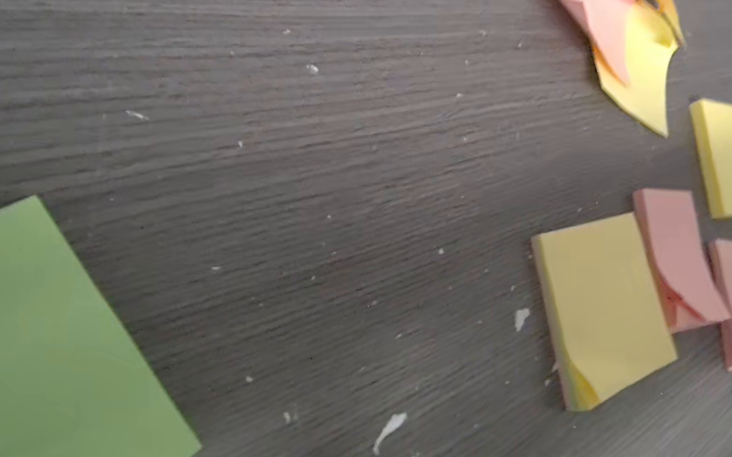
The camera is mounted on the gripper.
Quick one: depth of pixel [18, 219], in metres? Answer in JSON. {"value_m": 0.176}
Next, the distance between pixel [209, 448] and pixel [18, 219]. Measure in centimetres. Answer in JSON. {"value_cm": 7.7}
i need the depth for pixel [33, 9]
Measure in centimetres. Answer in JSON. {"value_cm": 18.7}
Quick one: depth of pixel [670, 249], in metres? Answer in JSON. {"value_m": 0.305}
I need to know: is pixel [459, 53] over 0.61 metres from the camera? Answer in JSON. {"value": false}
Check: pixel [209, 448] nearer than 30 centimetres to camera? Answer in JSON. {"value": true}
